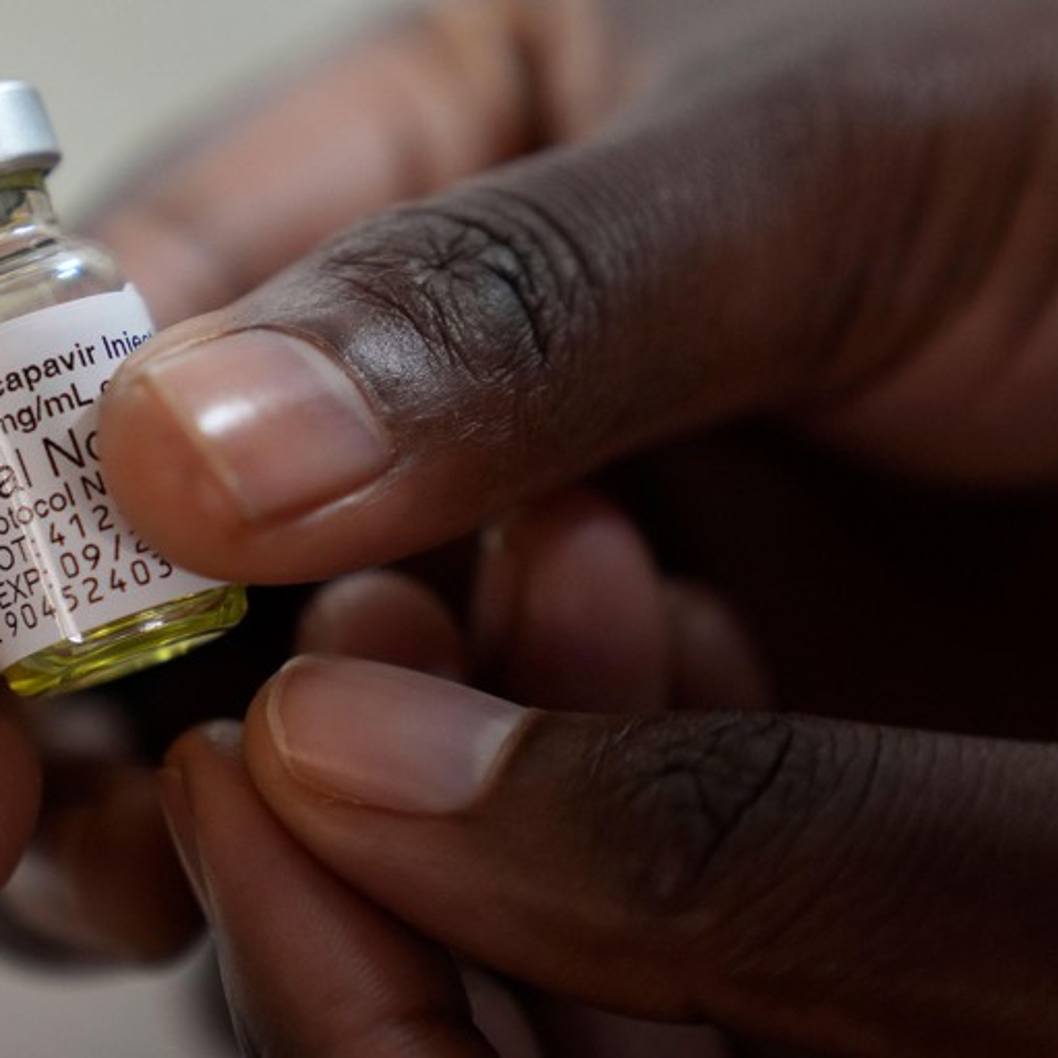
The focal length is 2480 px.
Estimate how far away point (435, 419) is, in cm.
14.4
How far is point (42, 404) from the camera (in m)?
0.143
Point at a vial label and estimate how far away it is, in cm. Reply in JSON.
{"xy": [38, 473], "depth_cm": 14.3}
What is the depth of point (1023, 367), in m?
0.186
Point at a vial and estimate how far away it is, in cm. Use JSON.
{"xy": [19, 392], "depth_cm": 14.3}
